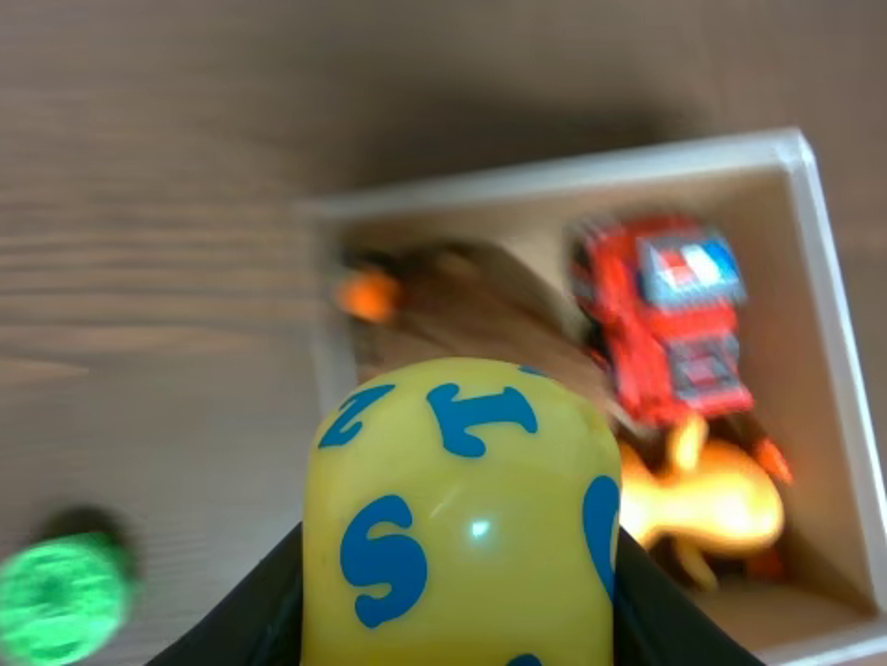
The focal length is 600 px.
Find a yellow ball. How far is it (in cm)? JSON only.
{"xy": [462, 507], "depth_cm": 7.0}
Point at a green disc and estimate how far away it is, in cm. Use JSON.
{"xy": [56, 598], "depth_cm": 25.1}
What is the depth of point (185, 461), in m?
0.285
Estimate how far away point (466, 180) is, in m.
0.309
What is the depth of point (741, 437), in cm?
28.6
